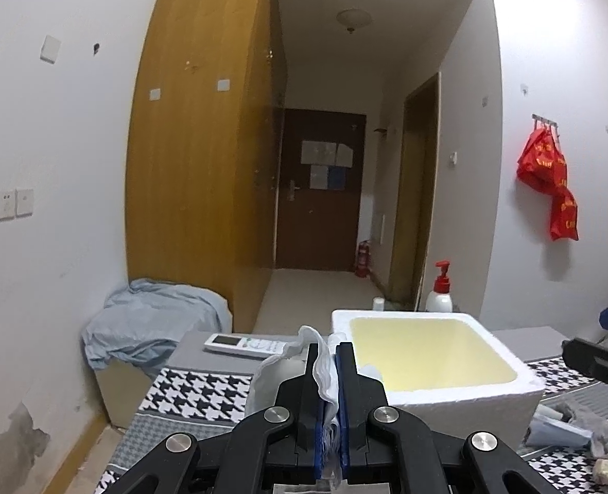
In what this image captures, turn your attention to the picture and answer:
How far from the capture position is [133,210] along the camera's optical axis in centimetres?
143.2

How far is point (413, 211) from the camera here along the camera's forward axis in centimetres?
283.1

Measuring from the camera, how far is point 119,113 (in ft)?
4.05

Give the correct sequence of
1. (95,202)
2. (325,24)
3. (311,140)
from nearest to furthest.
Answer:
(95,202)
(325,24)
(311,140)

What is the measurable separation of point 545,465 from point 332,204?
3.83 meters

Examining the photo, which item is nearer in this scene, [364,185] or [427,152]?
[427,152]

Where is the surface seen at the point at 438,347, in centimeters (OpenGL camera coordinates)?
(15.9, -11.8, -33.8)

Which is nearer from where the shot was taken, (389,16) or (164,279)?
(164,279)

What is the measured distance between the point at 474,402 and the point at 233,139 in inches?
55.85

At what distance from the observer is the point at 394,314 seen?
0.35 m

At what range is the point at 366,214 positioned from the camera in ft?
13.13

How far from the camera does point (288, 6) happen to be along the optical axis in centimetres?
204.0

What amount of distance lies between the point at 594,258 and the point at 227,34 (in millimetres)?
2498

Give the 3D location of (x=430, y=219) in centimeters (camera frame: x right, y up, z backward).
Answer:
(92.0, 20.9, -218.7)

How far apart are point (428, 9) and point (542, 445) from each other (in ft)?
8.69

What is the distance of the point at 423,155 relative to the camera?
2.68 metres

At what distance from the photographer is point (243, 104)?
140.2 cm

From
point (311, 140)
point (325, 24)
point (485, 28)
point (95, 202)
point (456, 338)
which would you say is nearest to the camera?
point (456, 338)

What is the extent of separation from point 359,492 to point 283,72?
3636 mm

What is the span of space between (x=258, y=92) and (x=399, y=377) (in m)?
1.83

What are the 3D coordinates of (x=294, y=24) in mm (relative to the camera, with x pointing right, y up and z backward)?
(-127, 2029, -2372)

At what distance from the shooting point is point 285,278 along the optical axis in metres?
3.67

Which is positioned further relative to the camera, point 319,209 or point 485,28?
point 319,209
